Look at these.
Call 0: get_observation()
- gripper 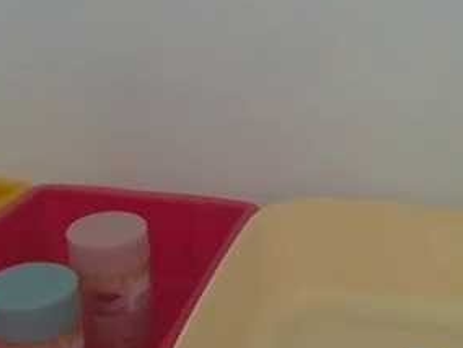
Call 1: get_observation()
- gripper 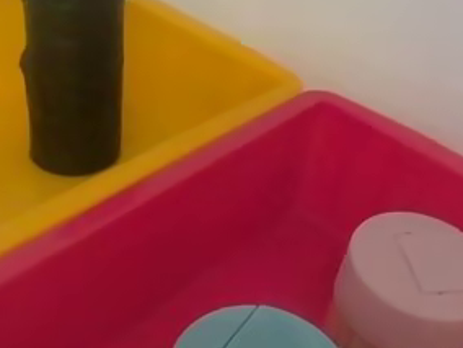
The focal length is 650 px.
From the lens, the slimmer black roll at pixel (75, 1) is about 28.3 cm away.
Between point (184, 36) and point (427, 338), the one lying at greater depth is point (184, 36).
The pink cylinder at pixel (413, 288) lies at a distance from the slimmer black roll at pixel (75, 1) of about 18.5 cm.
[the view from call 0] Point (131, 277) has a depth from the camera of 39.2 cm.
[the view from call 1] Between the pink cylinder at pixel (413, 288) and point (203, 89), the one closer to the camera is the pink cylinder at pixel (413, 288).
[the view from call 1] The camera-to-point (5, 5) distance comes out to 36.1 cm.
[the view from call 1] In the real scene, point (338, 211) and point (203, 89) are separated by 9.8 cm, point to point.
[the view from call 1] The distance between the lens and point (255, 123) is 28.7 cm.
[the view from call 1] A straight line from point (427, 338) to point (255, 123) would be 12.8 cm long.
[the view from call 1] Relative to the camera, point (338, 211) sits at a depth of 32.6 cm.
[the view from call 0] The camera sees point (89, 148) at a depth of 57.0 cm.
